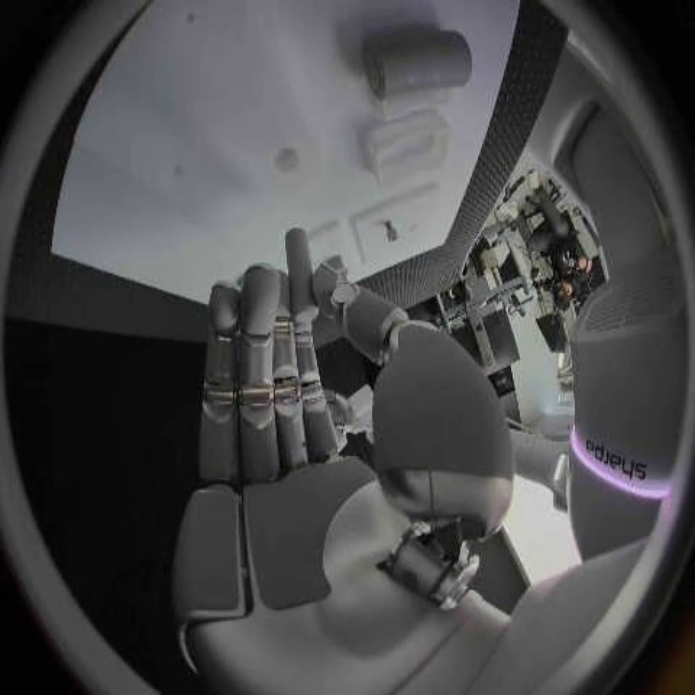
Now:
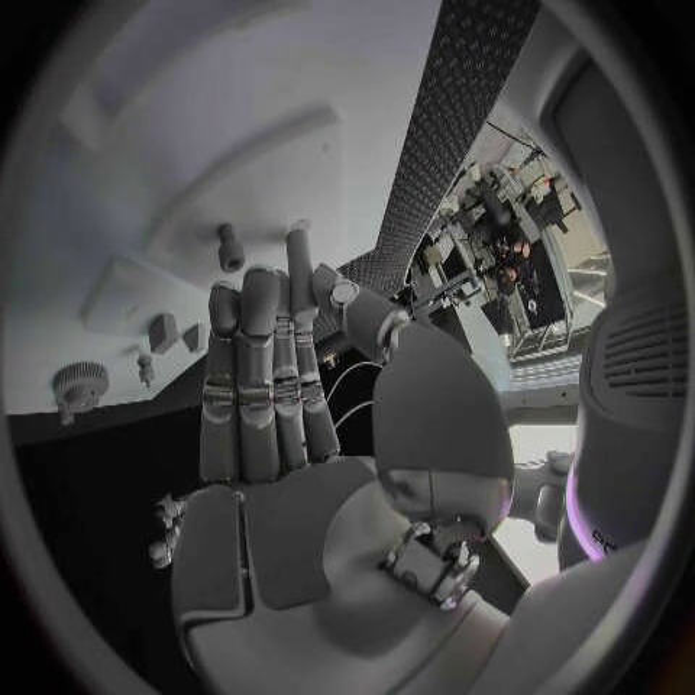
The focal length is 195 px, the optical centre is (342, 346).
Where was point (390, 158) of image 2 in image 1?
[465, 175]
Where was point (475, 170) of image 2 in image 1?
[534, 177]
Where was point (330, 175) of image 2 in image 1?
[434, 182]
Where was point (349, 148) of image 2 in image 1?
[446, 169]
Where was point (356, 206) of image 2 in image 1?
[443, 201]
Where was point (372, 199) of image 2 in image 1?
[452, 198]
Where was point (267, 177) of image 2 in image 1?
[407, 177]
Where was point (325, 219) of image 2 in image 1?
[425, 206]
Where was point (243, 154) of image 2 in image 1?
[402, 164]
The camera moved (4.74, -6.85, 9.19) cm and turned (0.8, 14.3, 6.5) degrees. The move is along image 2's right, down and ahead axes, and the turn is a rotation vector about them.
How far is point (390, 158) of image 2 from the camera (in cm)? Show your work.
Same point in image 1: (465, 175)
Lens distortion: too large to triangulate
Depth by eye ≈ 11.0 cm
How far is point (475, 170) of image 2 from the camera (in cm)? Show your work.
Same point in image 1: (534, 177)
Lens distortion: too large to triangulate
Depth by eye ≈ 134.4 cm
